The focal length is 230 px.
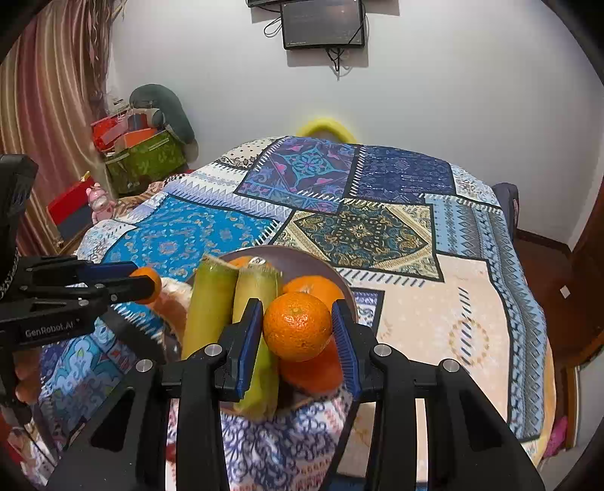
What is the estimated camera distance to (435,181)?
389 mm

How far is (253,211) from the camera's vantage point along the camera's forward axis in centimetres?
40.6

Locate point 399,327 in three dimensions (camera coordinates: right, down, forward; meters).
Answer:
(0.105, 0.078, 0.209)

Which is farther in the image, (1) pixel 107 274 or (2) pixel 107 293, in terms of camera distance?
(1) pixel 107 274

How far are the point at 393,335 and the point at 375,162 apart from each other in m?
0.387

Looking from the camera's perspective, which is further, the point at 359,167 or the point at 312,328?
the point at 359,167

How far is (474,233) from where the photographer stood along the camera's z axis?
0.991 ft

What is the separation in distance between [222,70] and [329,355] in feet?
4.945

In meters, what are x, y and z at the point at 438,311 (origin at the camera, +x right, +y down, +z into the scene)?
(0.155, 0.066, 0.213)

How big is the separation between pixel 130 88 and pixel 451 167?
7.003 ft

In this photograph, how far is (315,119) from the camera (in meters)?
1.132

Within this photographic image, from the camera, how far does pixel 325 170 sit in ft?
1.560

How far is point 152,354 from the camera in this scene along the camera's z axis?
0.197 m

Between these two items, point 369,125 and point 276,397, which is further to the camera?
point 369,125

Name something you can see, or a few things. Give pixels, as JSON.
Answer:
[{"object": "dark screen", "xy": [324, 24]}]

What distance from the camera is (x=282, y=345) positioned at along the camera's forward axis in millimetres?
106

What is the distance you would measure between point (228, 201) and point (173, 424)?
37.3 cm

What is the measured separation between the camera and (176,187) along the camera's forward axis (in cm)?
44.4
